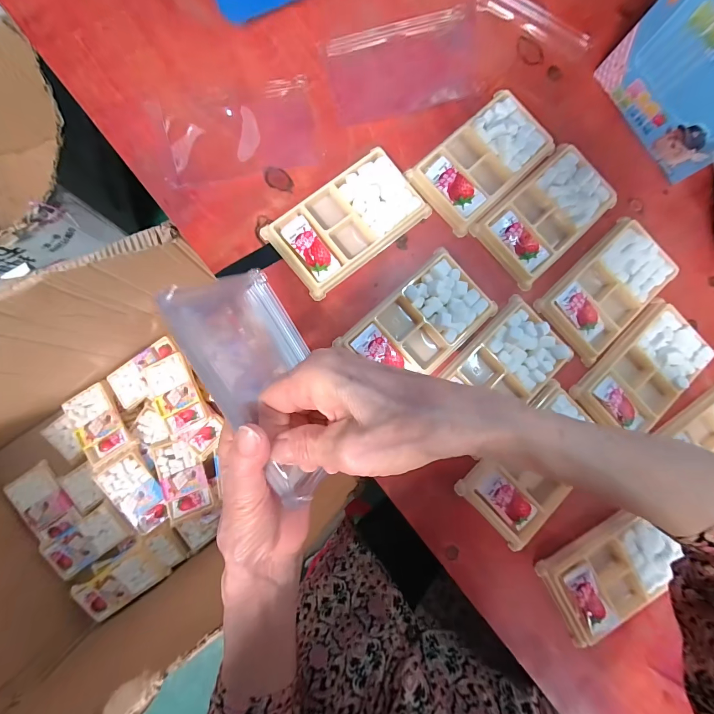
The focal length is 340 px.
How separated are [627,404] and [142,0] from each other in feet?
1.92

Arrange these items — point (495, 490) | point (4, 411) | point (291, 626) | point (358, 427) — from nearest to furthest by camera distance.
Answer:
point (358, 427)
point (291, 626)
point (495, 490)
point (4, 411)

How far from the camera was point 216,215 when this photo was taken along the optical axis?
11.84 inches

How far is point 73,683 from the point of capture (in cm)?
47.7

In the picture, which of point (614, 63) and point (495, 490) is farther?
point (614, 63)

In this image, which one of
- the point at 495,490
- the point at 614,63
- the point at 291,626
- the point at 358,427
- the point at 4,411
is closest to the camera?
the point at 358,427

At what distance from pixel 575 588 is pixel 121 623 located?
27.02 inches

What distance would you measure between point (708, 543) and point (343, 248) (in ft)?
1.00

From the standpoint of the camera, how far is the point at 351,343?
291 millimetres

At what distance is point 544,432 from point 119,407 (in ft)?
2.20

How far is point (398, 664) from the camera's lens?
0.32 m

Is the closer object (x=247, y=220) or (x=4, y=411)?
(x=247, y=220)

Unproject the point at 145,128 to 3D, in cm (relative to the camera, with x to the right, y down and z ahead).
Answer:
(-18.7, -20.1, 29.8)

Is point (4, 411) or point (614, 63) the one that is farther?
point (4, 411)

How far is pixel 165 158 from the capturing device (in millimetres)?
298

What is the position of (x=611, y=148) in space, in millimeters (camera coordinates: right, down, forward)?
(263, -216, 350)

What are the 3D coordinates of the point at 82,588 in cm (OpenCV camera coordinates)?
(-45.7, 38.5, 56.3)

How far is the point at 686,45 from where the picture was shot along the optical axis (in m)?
0.29

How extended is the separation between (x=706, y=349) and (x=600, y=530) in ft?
0.66

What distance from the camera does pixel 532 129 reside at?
32.8 centimetres

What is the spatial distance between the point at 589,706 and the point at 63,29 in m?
0.76

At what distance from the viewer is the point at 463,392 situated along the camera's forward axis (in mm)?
162

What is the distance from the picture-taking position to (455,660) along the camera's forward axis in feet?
1.09
